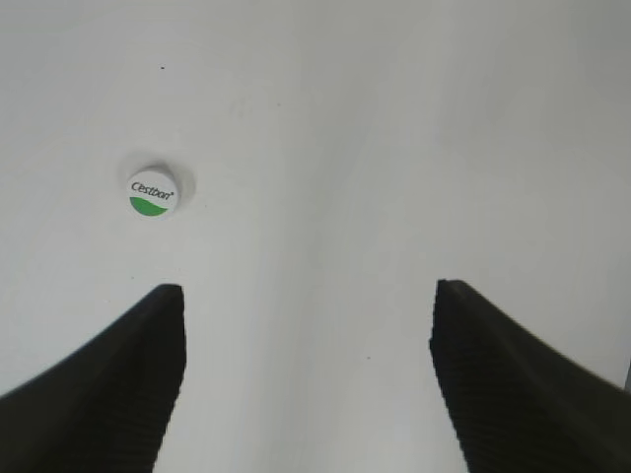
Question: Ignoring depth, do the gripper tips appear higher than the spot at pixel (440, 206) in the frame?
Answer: No.

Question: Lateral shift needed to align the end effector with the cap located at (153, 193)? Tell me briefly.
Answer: From here, 9.2 cm to the left.

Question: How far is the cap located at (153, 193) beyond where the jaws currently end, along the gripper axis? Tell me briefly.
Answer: 17.2 cm along the approach axis.

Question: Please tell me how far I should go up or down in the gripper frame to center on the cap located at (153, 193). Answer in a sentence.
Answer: The gripper should go 3.3 cm down.

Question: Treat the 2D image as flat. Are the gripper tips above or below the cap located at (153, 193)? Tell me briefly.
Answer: The gripper tips appear below the cap located at (153, 193) in the 2D image.

